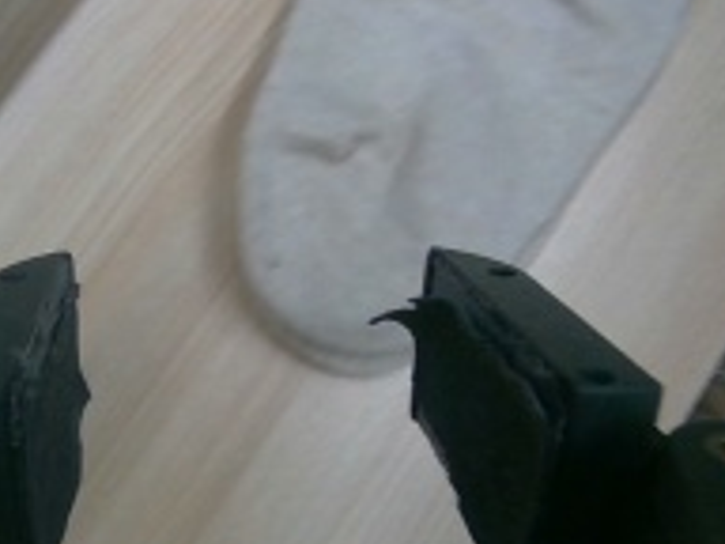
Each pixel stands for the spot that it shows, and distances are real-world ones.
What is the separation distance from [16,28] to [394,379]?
0.390 ft

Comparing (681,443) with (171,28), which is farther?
(171,28)

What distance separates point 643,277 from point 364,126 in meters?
0.078

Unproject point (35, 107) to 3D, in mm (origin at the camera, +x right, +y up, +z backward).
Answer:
(-74, 38, -179)

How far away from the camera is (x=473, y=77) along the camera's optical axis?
211mm

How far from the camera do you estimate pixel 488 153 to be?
21.0 centimetres

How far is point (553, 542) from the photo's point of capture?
85mm

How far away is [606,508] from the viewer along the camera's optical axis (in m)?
0.085

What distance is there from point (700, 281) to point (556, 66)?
64mm

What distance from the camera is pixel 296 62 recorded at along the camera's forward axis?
0.198 metres

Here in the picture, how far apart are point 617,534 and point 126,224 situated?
0.129 meters

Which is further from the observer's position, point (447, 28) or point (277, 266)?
point (447, 28)

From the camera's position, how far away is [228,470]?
0.592 ft

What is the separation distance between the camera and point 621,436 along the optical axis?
0.083 m

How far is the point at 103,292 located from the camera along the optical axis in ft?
0.582

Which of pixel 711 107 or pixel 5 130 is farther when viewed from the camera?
pixel 711 107

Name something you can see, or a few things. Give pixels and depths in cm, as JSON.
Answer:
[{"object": "sock", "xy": [470, 85], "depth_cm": 21.1}]

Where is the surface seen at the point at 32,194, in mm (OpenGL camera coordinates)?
(-74, 18, -176)
